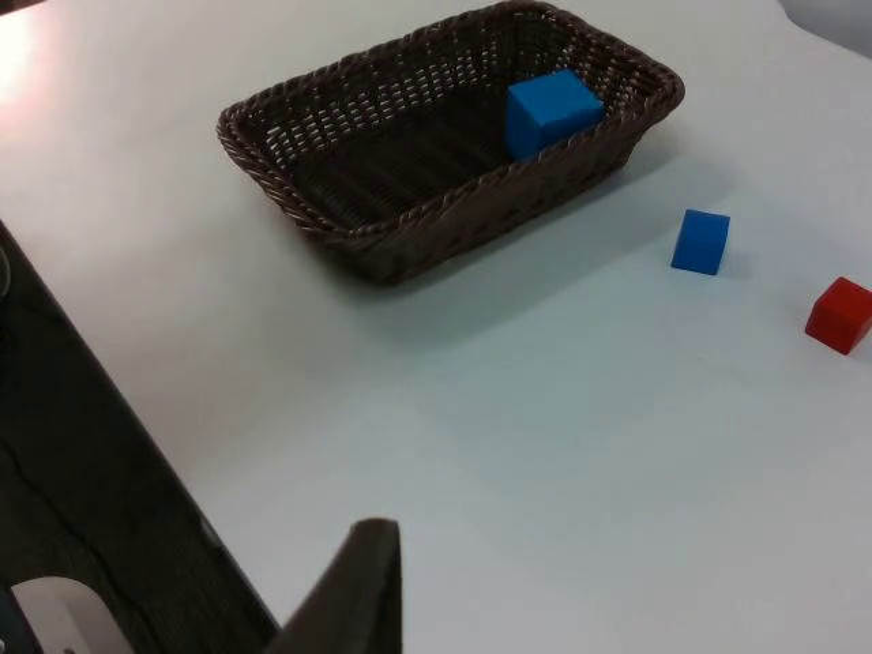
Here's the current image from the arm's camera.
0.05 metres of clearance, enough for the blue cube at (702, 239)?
yes
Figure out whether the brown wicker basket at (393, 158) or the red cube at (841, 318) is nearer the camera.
red cube
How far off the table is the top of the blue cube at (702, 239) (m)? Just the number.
0.029
